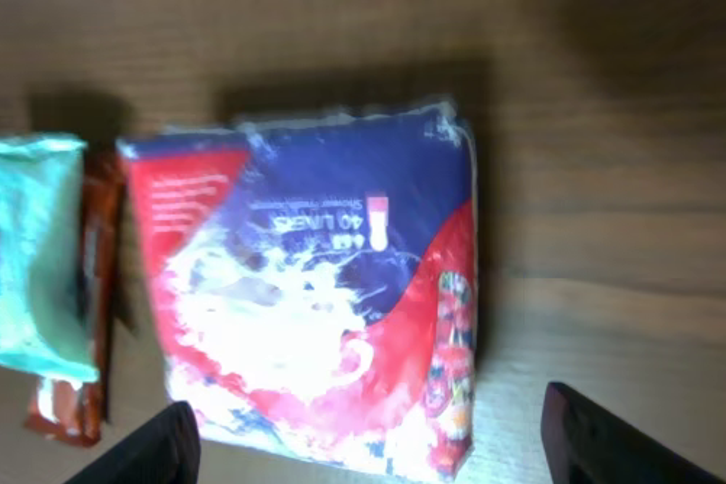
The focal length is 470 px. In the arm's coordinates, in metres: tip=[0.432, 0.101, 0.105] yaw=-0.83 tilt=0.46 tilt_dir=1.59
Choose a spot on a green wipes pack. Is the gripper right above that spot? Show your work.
Green wipes pack: pixel (15, 194)
Going straight down, the gripper lands at: (423, 344)
Gap right in the image: about -0.181 m
Gap up in the image: about 0.046 m
Image right, in the arm's axes = (cos(yaw), sin(yaw)) = (cos(-0.83), sin(-0.83)) = (0.675, -0.738)
Image up, in the arm's axes = (-sin(yaw), cos(yaw)) = (0.738, 0.675)
Move = gap right * image right + gap up * image up = -0.181 * (0.675, -0.738) + 0.046 * (0.738, 0.675) = (-0.088, 0.165) m
Goal = tip + move = (0.432, 0.101) + (-0.088, 0.165) = (0.344, 0.266) m
Length of the move = sqrt((-0.088)^2 + 0.165^2) = 0.187 m
Lined up (within 0.02 m)? 0.187 >= 0.02, so no
